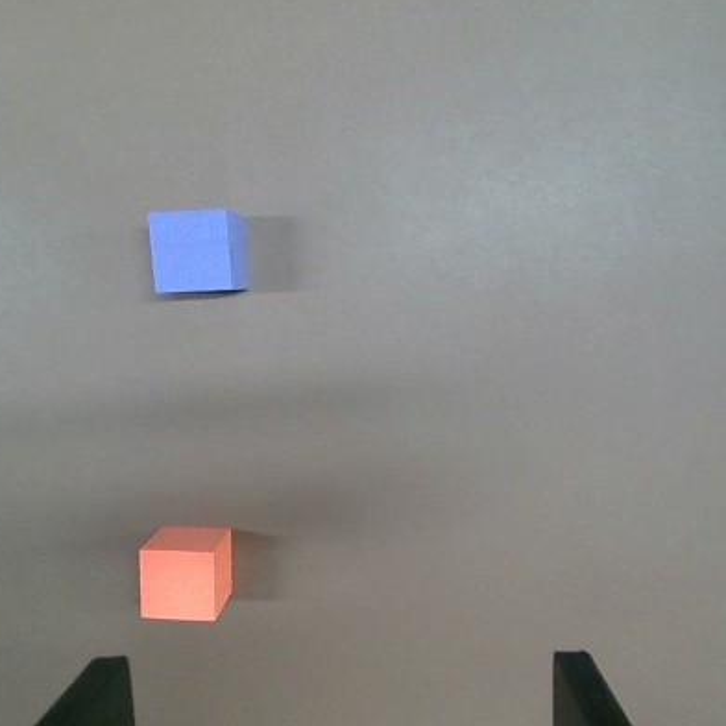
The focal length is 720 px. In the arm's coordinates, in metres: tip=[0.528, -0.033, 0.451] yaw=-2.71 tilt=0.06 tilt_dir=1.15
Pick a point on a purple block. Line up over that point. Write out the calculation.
Purple block: at (198, 254)
Going straight down, the gripper lands at: (397, 392)
Gap right in the picture ≈ -0.146 m
Gap up in the picture ≈ 0.116 m
Picture right, in the arm's axes = (cos(yaw), sin(yaw)) = (cos(-2.71), sin(-2.71)) = (-0.908, -0.418)
Picture up, in the arm's axes = (-sin(yaw), cos(yaw)) = (0.418, -0.908)
Move = gap right * picture right + gap up * picture up = -0.146 * (-0.908, -0.418) + 0.116 * (0.418, -0.908) = (0.181, -0.044) m
Goal = tip + move = (0.528, -0.033) + (0.181, -0.044) = (0.709, -0.077) m
Distance to move = sqrt(0.181^2 + (-0.044)^2) = 0.186 m
Lined up before moving (within 0.02 m)? 0.186 >= 0.02, so no
